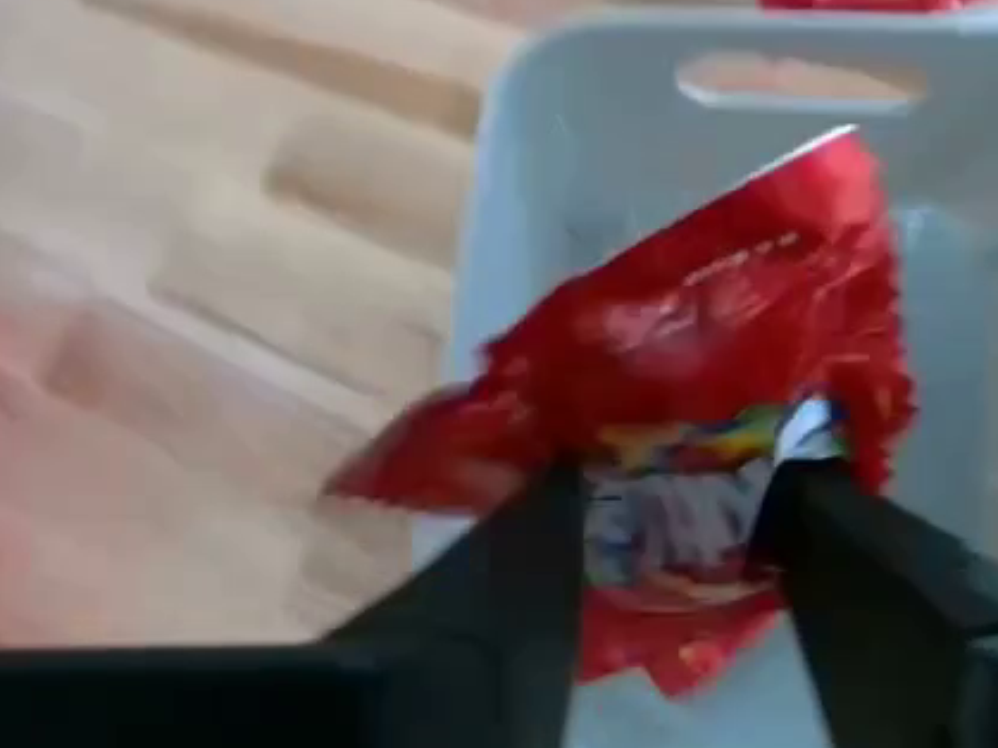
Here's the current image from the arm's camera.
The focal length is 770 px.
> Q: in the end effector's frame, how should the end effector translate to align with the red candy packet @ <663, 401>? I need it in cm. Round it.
Left 1 cm, then up 2 cm.
